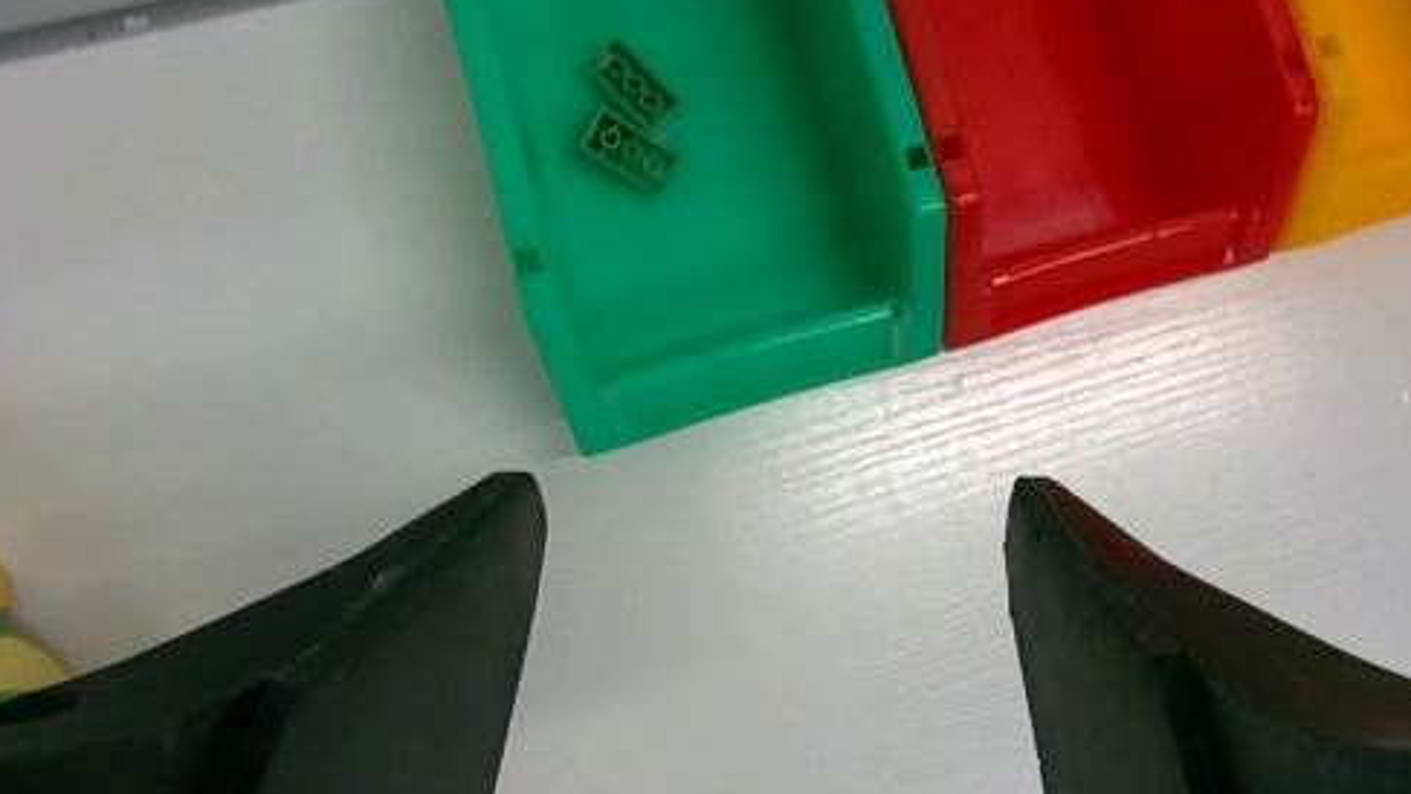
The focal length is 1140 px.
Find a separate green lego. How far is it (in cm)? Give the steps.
Location: (615, 140)
Endpoints: (589, 125), (668, 178)
Apparent size = √((668 - 589)² + (178 - 125)²) = 95 px
Real size ≈ 3.1 cm
Distance = focal length · real size / apparent size = 1140 · 3.1 / 95 = 37.2 cm
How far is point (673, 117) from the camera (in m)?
0.383
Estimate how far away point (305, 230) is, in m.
0.372
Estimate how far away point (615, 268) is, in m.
0.381
